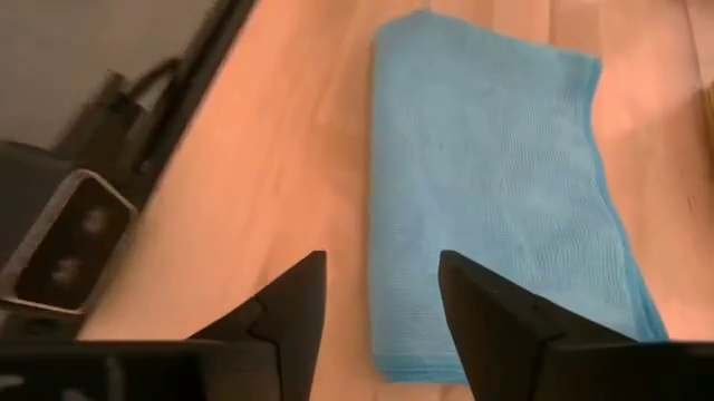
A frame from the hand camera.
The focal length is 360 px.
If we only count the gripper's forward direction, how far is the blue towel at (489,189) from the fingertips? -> 0.103 meters
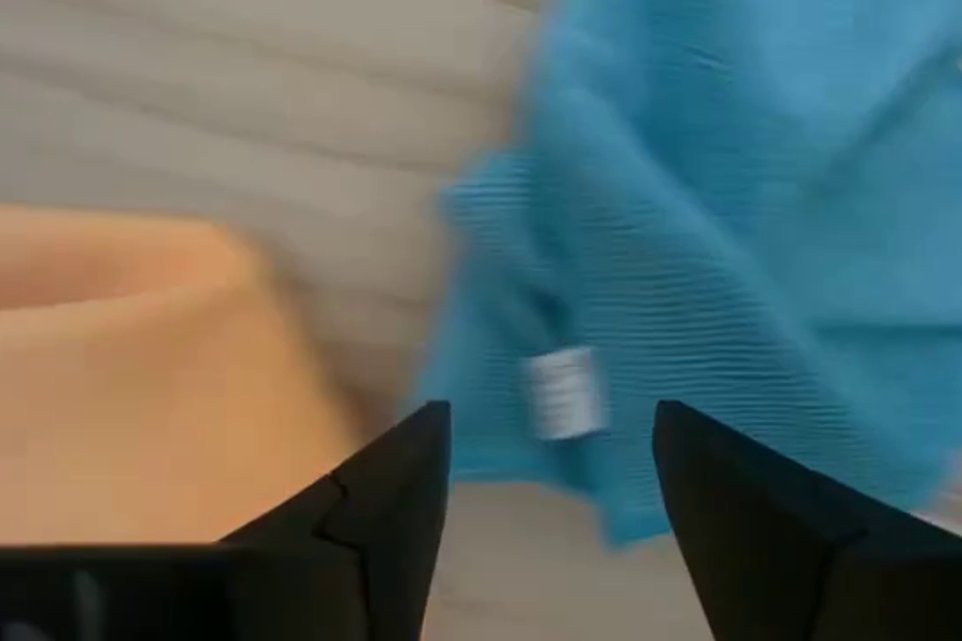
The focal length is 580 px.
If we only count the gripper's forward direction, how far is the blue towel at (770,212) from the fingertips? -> 0.077 meters
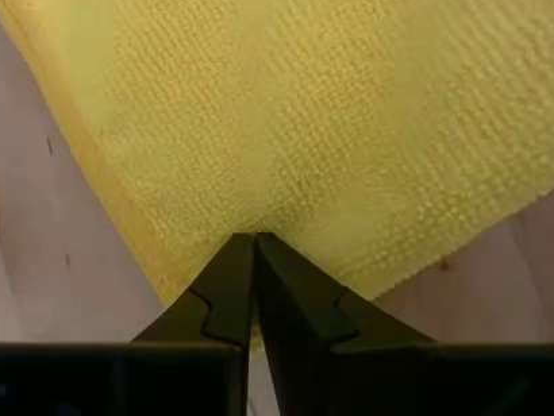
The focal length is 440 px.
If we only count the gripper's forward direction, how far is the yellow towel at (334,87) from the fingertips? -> 0.007 meters
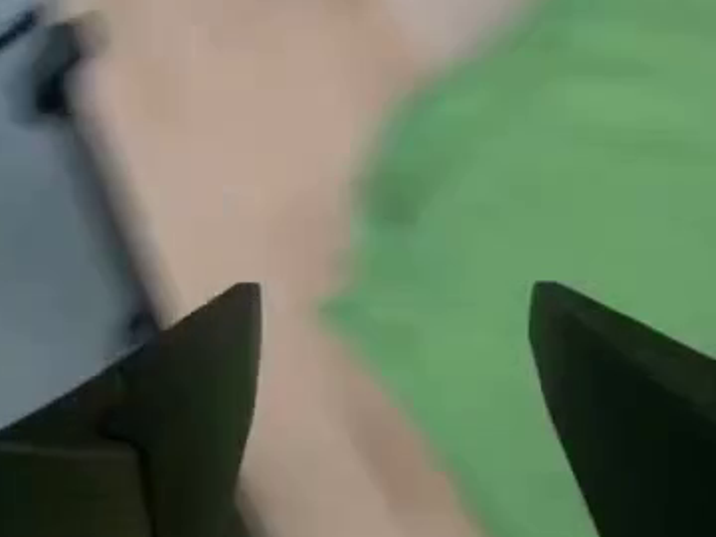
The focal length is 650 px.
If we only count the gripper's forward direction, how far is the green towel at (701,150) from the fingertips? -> 0.085 meters
